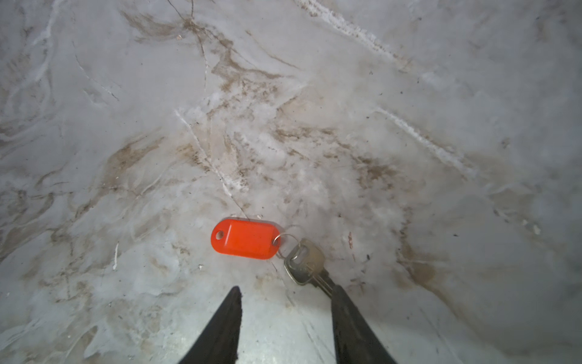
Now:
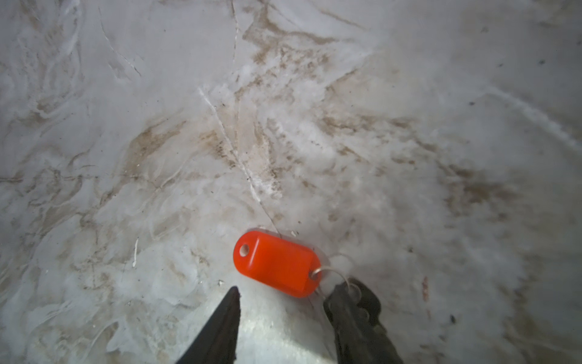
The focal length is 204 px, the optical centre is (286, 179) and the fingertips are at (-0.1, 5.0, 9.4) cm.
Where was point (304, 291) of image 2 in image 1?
[269, 256]
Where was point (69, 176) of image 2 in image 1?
[37, 195]
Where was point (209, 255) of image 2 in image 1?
[189, 246]
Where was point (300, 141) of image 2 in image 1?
[260, 147]
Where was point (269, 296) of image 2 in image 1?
[242, 268]
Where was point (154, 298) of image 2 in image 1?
[137, 294]
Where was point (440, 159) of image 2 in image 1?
[352, 153]
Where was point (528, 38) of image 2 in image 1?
[393, 79]
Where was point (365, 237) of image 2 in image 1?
[310, 211]
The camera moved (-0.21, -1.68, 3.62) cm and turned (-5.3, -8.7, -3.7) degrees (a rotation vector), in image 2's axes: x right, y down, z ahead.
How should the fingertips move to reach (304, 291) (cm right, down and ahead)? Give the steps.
In image 1: (269, 256)
Lens distortion: small
Without the rotation = (269, 256) rotated by (5.3, 8.7, 3.7) degrees = (296, 235)
Shift in y = 235 - 291 = -56 px
Pixels from centre = 235 - 179 = 56 px
Depth = (focal length * move down - pixels from centre * move ahead) / shift = (204 * (-1.68) - 56 * 3.62) / (-56) = (-342.72 - 202.72) / (-56) = -545.44 / (-56) = 9.7 cm
Right of the camera ≈ 0.9 cm
Down from the camera ≈ 5.0 cm
From the fingertips = (right, down, depth) - fingertips = (0.9, 5.0, 9.7) - (-0.1, 5.0, 9.4) = (1.0, 0.0, 0.3) cm
Between the fingers? yes
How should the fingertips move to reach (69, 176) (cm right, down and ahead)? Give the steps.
In image 1: (37, 195)
Lens distortion: small
Without the rotation = (37, 195) rotated by (5.3, 8.7, 3.7) degrees = (103, 162)
Shift in x = 103 - 69 = 34 px
Pixels from centre = 103 - 286 = -183 px
Depth = (focal length * move right - pixels from centre * move ahead) / shift = (204 * (-0.21) - (-183) * 3.62) / 34 = (-42.84 - (-662.46)) / 34 = 619.62 / 34 = 18.2 cm
Right of the camera = (x - centre x) * depth / focal length = (69 - 286) * 18.2 / 204 = -19.4 cm
Down from the camera = (y - centre y) * depth / focal length = (176 - 179) * 18.2 / 204 = -0.3 cm
From the fingertips = (right, down, depth) - fingertips = (-19.4, -0.3, 18.2) - (-0.1, 5.0, 9.4) = (-19.3, -5.3, 8.8) cm
Between the fingers? no
